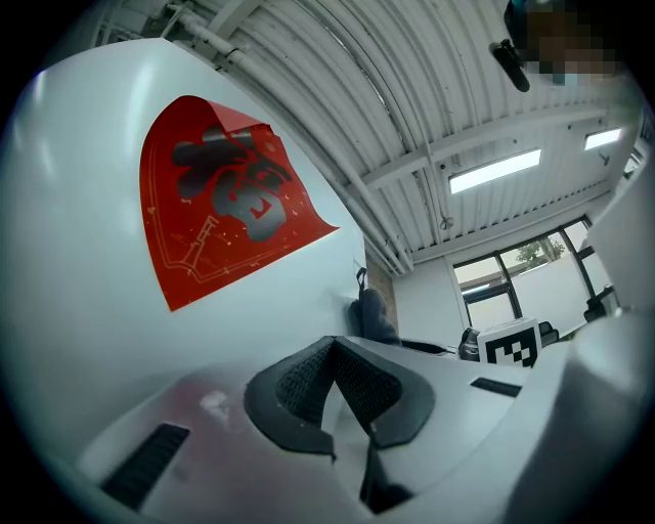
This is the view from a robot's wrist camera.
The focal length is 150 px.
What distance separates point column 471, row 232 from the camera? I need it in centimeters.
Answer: 220.4 centimeters.
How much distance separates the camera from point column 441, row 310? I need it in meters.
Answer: 2.189 meters.
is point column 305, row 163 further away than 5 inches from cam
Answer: Yes.
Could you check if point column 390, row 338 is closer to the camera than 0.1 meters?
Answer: No.
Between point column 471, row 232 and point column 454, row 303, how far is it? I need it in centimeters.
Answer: 130.2 centimeters.
